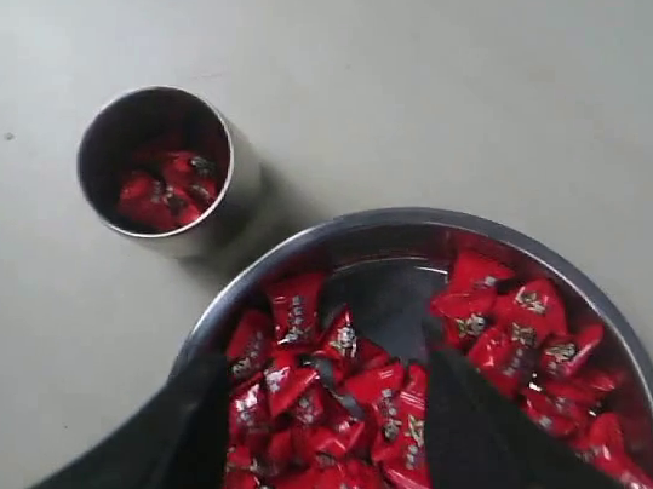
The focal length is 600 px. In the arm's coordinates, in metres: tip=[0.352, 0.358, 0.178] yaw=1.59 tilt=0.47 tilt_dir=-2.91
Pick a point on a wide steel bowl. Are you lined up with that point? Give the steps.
Wide steel bowl: at (385, 258)
Going straight down, the gripper lands at: (361, 333)
Error right in the picture ≈ 0.012 m
Error up in the picture ≈ 0.039 m
Picture right, in the arm's axes = (cos(yaw), sin(yaw)) = (cos(1.59), sin(1.59)) = (-0.019, 1.000)
Picture up, in the arm's axes = (-sin(yaw), cos(yaw)) = (-1.000, -0.019)
Move = error right × picture right + error up × picture up = 0.012 × (-0.019, 1.000) + 0.039 × (-1.000, -0.019) = (-0.039, 0.011) m
Target = tip + move = (0.352, 0.358) + (-0.039, 0.011) = (0.313, 0.369) m
Distance to move = √((-0.039)² + 0.011²) = 0.041 m
Lined up (within 0.02 m)? 0.041 ≥ 0.02, so no
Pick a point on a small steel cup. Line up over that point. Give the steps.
Small steel cup: at (143, 116)
Going straight down, the gripper lands at: (361, 333)
Error right in the picture ≈ -0.097 m
Error up in the picture ≈ 0.098 m
Picture right, in the arm's axes = (cos(yaw), sin(yaw)) = (cos(1.59), sin(1.59)) = (-0.019, 1.000)
Picture up, in the arm's axes = (-sin(yaw), cos(yaw)) = (-1.000, -0.019)
Move = error right × picture right + error up × picture up = -0.097 × (-0.019, 1.000) + 0.098 × (-1.000, -0.019) = (-0.096, -0.099) m
Target = tip + move = (0.352, 0.358) + (-0.096, -0.099) = (0.256, 0.259) m
Distance to move = √((-0.096)² + (-0.099)²) = 0.138 m
Lined up already (within 0.02 m)? 0.138 ≥ 0.02, so no
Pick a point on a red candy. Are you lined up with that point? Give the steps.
Red candy: at (293, 295)
Going straight down, the gripper lands at: (361, 333)
Error right in the picture ≈ -0.033 m
Error up in the picture ≈ 0.019 m
Picture right, in the arm's axes = (cos(yaw), sin(yaw)) = (cos(1.59), sin(1.59)) = (-0.019, 1.000)
Picture up, in the arm's axes = (-sin(yaw), cos(yaw)) = (-1.000, -0.019)
Move = error right × picture right + error up × picture up = -0.033 × (-0.019, 1.000) + 0.019 × (-1.000, -0.019) = (-0.018, -0.033) m
Target = tip + move = (0.352, 0.358) + (-0.018, -0.033) = (0.334, 0.325) m
Distance to move = √((-0.018)² + (-0.033)²) = 0.038 m
Lined up (within 0.02 m)? 0.038 ≥ 0.02, so no
